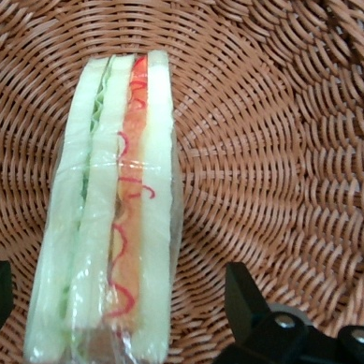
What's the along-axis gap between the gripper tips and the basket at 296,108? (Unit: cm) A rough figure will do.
7 centimeters

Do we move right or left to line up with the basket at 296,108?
right

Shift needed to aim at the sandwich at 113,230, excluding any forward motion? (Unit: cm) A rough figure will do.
left by 0 centimeters, up by 3 centimeters

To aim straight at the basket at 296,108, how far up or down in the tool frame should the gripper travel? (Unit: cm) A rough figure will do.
up by 7 centimeters

